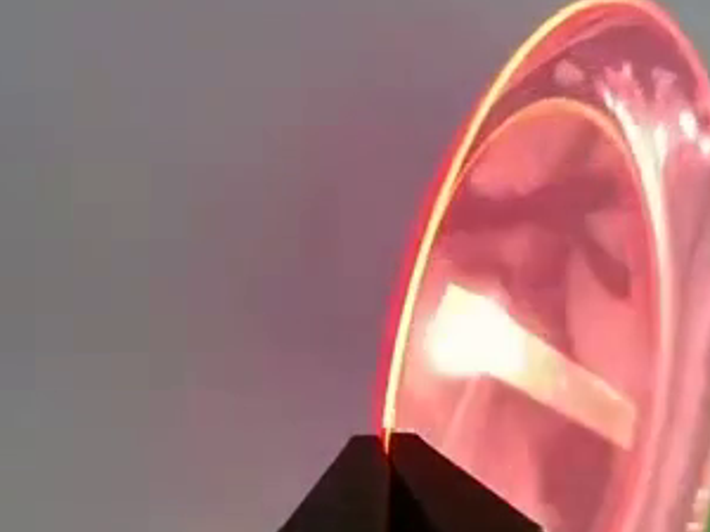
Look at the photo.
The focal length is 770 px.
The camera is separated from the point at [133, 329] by 135 mm.
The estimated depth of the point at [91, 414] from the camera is 132 mm.
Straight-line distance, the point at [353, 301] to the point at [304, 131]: 40 mm.
